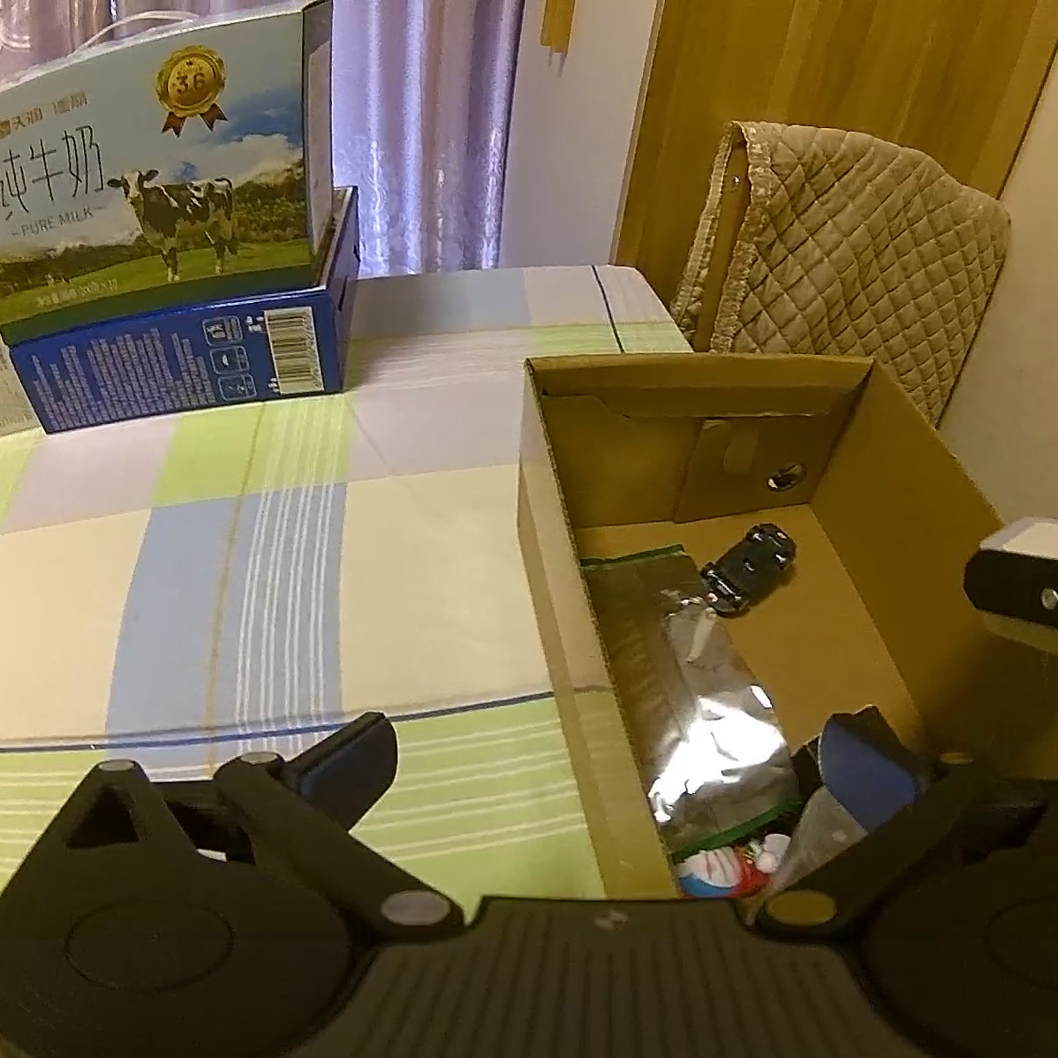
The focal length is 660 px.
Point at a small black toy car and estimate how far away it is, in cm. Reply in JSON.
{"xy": [752, 566], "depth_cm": 39.5}
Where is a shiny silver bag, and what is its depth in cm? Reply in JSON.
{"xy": [699, 707], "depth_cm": 28.1}
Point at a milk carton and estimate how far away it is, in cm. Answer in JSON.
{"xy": [143, 169], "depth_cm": 28.7}
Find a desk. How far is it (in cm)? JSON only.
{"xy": [187, 548], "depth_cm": 36.5}
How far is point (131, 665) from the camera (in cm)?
31.0
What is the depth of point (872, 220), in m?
0.61
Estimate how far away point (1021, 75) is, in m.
0.52
